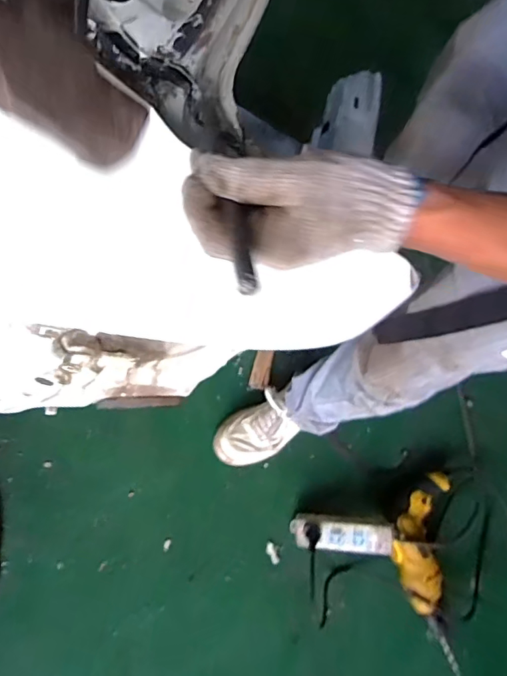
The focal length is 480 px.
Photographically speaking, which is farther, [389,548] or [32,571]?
[389,548]

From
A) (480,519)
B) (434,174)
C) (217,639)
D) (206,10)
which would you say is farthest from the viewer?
(480,519)

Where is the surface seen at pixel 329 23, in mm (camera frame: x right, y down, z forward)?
(219, -1025, 1522)

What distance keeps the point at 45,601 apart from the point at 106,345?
2.241 feet

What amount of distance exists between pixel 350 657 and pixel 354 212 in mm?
1082

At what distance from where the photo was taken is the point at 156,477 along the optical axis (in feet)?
3.426

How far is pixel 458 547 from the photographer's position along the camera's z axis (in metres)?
1.159

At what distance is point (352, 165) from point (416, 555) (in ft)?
3.151

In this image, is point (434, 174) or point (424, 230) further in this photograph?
point (434, 174)

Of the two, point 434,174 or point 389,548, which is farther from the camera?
point 389,548

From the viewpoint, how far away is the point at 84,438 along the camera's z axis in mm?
993

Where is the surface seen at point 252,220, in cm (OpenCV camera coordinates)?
(-0.6, -7.7, 30.2)

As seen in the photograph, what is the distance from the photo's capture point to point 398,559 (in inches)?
42.69

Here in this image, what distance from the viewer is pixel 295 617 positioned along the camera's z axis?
3.555 ft

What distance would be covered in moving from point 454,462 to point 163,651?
2.345 ft

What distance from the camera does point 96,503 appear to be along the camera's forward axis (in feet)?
3.268

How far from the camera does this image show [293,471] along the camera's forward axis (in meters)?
1.089

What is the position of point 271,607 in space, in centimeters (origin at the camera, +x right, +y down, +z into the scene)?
(0.4, 51.3, 106.5)

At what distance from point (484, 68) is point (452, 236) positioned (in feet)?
1.125

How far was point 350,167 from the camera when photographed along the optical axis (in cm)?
29.7

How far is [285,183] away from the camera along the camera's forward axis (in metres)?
0.293

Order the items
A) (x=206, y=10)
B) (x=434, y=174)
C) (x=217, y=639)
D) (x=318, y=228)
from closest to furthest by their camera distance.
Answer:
(x=318, y=228) < (x=206, y=10) < (x=434, y=174) < (x=217, y=639)

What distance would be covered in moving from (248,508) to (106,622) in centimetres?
34.3
